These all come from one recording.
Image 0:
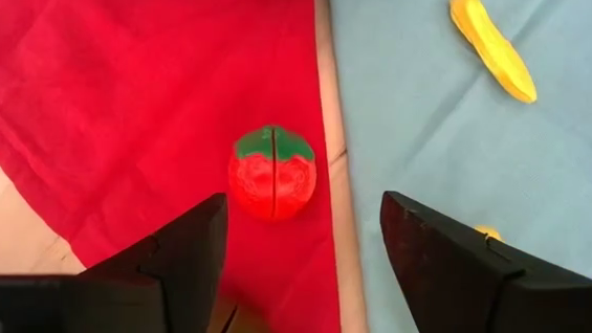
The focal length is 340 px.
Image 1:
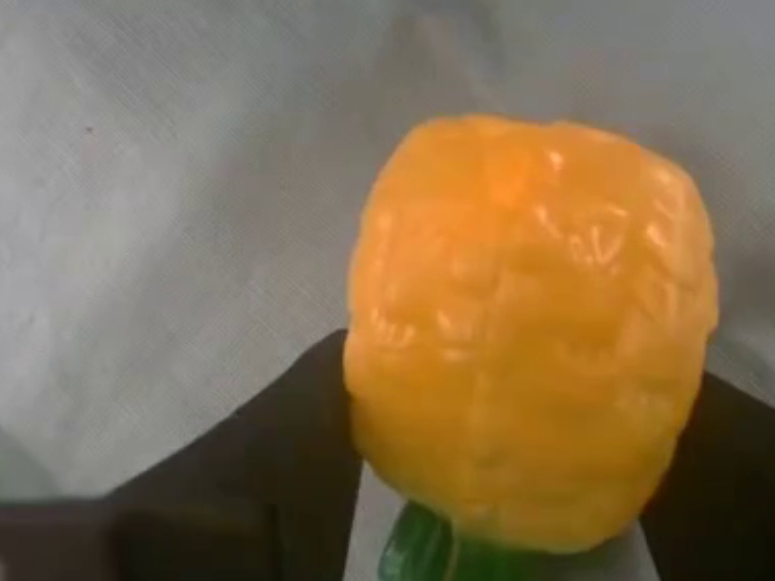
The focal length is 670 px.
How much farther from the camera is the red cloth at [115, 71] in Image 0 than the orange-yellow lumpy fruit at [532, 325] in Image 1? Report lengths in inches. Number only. 5.4
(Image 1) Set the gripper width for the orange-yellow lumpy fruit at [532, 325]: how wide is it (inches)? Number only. 1.6
